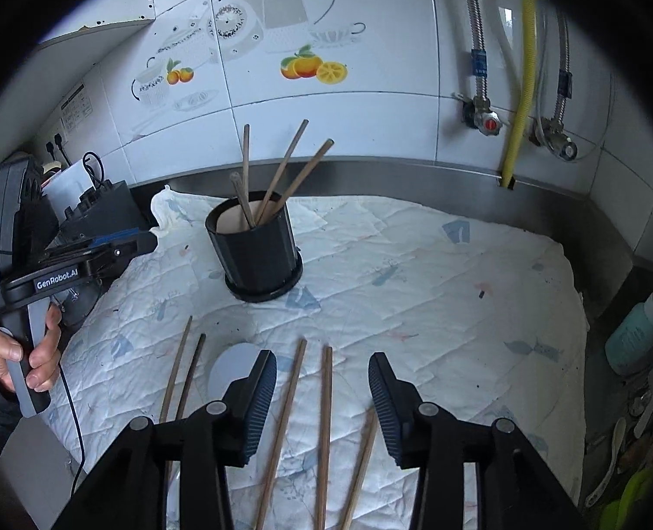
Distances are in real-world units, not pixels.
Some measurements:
The estimated distance from the spot at pixel <300, 157> to the spot at pixel <219, 274> is twenty-four centimetres.
The estimated distance from the spot at pixel <455, 401> to the spot at pixel <208, 327> is thirty-one centimetres.
The estimated distance from the spot at pixel <145, 249> to the spot at pixel <372, 164> is thirty-three centimetres.
From where the picture was taken, the spot at pixel <541, 337> is about twenty-five centimetres away.
With the spot at pixel <145, 249> set to zero depth, the spot at pixel <219, 274> sits at twenty-one centimetres.
The estimated depth of the spot at pixel <300, 157> from the camera is forty-three centimetres.
The estimated depth of the spot at pixel <208, 327> from the camera is thirty-two centimetres.
Seen from the camera, the spot at pixel <372, 164> lies at a depth of thirty-nine centimetres.
